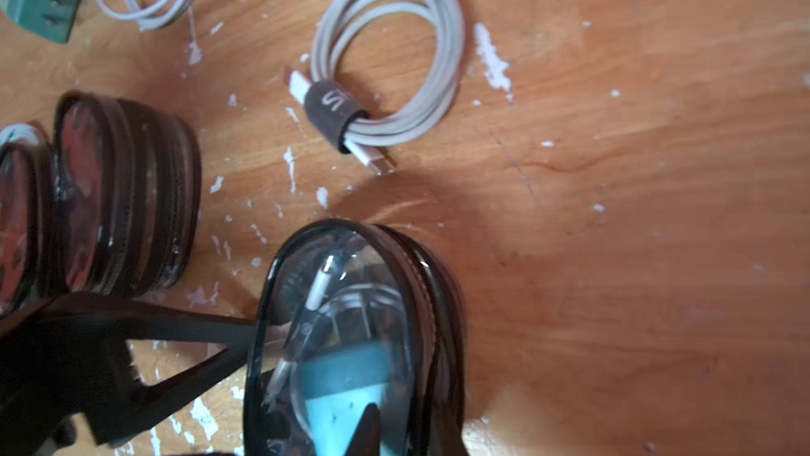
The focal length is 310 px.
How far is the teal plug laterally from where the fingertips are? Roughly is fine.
Left by 265 millimeters

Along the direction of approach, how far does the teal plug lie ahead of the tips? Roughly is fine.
Approx. 200 millimeters

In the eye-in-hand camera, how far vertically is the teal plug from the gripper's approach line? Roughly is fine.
Up by 126 millimeters

